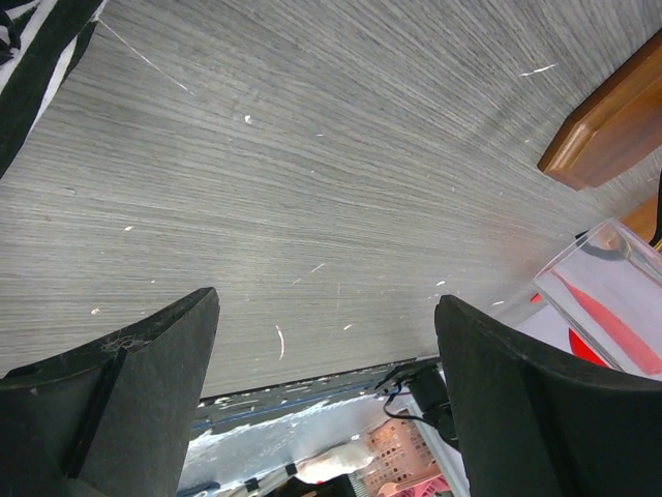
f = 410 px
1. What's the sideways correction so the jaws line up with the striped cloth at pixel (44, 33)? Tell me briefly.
About 7.1 centimeters to the left.
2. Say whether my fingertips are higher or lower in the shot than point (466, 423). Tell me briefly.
The fingertips are higher in the shot.
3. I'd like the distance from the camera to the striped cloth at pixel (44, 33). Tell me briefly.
Around 10.3 centimeters.
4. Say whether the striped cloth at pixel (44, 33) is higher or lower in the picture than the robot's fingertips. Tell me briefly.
In the picture, the striped cloth at pixel (44, 33) appears higher than the robot's fingertips.
